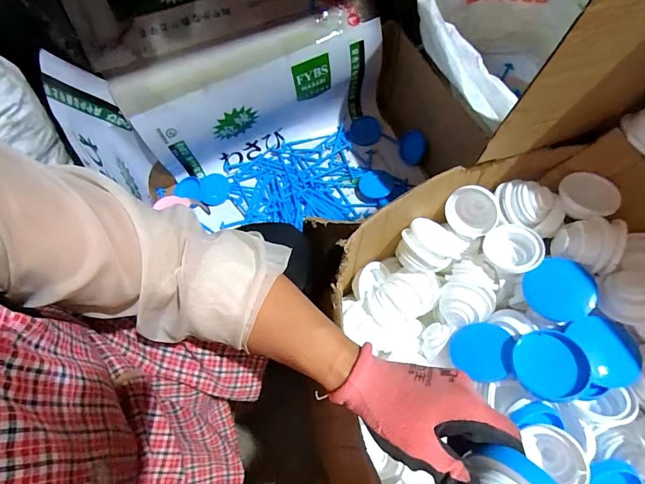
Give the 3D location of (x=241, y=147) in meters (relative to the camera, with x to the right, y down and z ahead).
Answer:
(-0.192, -0.224, 0.882)

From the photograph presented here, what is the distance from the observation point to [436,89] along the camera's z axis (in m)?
0.906

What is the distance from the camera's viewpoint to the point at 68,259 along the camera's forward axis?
24.8cm

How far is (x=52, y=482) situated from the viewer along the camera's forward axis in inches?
7.90

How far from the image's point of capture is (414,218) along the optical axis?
542 millimetres

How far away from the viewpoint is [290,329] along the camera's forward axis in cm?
30.7

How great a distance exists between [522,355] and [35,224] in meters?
0.499

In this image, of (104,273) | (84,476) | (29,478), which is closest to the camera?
(29,478)

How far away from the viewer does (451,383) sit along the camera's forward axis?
0.876 feet

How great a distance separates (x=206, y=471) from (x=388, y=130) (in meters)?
0.823

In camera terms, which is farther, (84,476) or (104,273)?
(104,273)

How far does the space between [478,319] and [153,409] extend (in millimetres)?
414

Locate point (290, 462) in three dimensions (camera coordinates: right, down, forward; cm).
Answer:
(-5.8, 40.1, 67.9)

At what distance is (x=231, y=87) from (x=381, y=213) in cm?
44.8

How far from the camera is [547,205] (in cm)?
50.9

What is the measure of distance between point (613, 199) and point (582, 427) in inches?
11.56

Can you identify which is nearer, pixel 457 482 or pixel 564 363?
pixel 457 482

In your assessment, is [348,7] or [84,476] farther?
[348,7]

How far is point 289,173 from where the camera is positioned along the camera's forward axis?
89.9 cm

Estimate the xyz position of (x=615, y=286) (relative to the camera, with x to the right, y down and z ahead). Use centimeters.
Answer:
(36.1, 5.4, 45.7)

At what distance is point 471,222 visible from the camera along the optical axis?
0.569 m

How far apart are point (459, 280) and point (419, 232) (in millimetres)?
88

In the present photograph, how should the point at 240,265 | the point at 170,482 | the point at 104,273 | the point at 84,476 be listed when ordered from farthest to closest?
1. the point at 170,482
2. the point at 240,265
3. the point at 104,273
4. the point at 84,476
